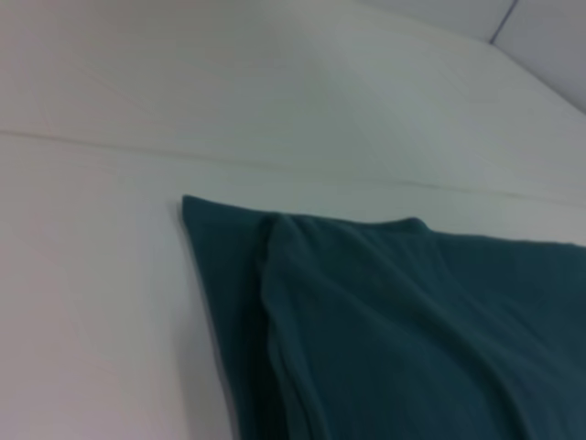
1. Relative to the camera, is the shirt @ <412, 340> farther off than point <486, 232>?
Options: Yes | No
No
2. Relative to the camera, is point <479, 115> farther off than point <343, 170>?
Options: No | Yes
Yes
3. Relative to the camera, is point <478, 113> farther off than point <263, 408>?
Options: No | Yes
Yes
4. Relative to the camera, is point <544, 401> farther off than point <555, 91>?
Options: No | Yes
No
5. dist point <555, 91> to the shirt @ <412, 340>?
Options: 492 millimetres | 257 millimetres | 942 millimetres | 134 millimetres
942 millimetres
6. How far are point <263, 408> and point <479, 115> from each other?
Options: 974 millimetres | 1550 millimetres | 613 millimetres
613 millimetres
